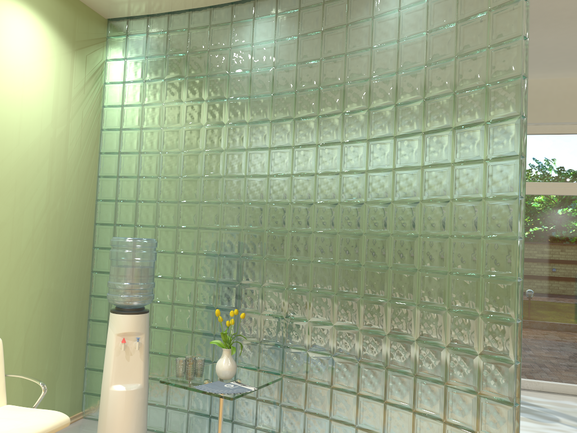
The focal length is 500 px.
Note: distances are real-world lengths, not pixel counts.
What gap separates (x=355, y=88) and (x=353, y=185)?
641 millimetres

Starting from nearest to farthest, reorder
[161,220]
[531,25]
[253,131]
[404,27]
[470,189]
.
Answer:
[470,189] → [404,27] → [253,131] → [161,220] → [531,25]

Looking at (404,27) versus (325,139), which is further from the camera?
(325,139)

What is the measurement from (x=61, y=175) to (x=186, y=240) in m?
1.07

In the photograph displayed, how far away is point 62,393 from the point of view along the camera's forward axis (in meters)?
3.90

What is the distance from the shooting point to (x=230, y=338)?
10.8 ft

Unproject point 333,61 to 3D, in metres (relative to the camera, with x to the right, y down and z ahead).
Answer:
(0.30, -1.06, 3.40)

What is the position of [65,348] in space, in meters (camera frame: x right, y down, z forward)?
(-1.75, 1.03, 3.92)

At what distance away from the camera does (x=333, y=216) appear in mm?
3315

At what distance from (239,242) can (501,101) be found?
201cm

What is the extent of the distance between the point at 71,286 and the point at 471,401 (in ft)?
9.93

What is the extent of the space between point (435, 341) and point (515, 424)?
21.6 inches

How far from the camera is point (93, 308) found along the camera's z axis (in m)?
4.15

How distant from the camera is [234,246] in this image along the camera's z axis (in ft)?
12.2

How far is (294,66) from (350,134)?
2.32 feet

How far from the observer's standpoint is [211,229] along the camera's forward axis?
3814 mm

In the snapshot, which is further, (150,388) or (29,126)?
(150,388)

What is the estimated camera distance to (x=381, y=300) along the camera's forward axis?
120 inches

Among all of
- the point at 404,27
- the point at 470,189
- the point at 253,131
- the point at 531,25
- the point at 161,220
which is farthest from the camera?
the point at 531,25

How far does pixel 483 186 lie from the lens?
259 centimetres

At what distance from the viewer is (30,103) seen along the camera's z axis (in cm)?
350

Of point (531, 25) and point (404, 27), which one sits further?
point (531, 25)

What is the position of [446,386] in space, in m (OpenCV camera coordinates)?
(0.85, 0.91, 2.69)
